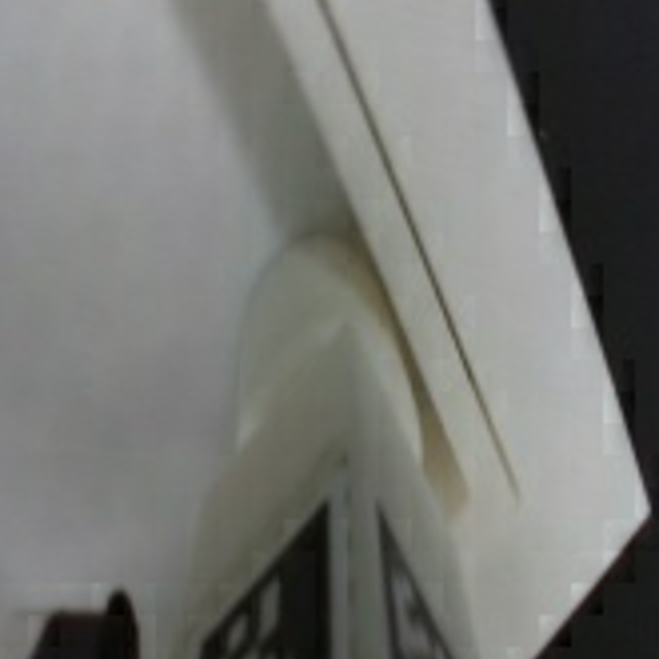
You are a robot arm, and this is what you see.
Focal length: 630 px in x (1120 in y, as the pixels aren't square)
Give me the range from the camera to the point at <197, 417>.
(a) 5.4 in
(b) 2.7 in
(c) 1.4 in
a
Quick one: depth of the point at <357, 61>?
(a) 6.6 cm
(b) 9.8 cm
b
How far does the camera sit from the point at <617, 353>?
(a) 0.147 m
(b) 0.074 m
a
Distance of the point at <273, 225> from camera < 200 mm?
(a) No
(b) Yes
b
